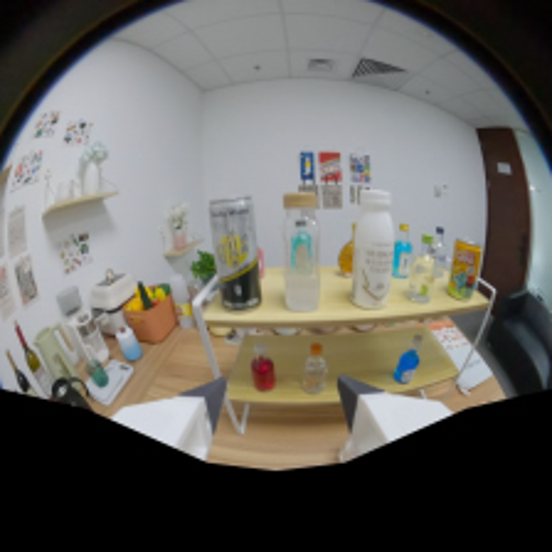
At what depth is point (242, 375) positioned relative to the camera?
1.248 ft

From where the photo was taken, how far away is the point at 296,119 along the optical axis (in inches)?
63.72

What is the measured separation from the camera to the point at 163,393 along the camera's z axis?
488 millimetres

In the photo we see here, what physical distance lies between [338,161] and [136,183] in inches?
66.26

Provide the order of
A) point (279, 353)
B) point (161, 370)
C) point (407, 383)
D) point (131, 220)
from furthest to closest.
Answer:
point (131, 220) → point (161, 370) → point (279, 353) → point (407, 383)

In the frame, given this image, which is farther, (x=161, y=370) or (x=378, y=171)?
(x=378, y=171)

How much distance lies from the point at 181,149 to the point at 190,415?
1.873 metres

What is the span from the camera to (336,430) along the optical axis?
0.382m

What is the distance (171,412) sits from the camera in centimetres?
7.2

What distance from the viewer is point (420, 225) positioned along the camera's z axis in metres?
1.865

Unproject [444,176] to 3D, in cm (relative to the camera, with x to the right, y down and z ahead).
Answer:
(188.6, -113.6, 161.1)

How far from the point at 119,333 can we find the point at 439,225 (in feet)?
9.138

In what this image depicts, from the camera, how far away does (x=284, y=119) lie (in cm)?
162.8

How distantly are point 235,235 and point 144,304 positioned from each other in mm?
595

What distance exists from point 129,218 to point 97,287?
500mm

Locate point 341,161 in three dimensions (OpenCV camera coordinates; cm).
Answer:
(60.8, -108.6, 173.8)

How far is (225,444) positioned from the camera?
1.172ft

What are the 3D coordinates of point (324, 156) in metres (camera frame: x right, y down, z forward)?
(0.444, -1.124, 1.738)

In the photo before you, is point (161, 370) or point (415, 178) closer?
point (161, 370)

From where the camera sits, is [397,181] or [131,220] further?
[397,181]

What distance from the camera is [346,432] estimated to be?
371mm

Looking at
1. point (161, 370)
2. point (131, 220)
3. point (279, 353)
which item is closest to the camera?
point (279, 353)

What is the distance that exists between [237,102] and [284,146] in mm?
719
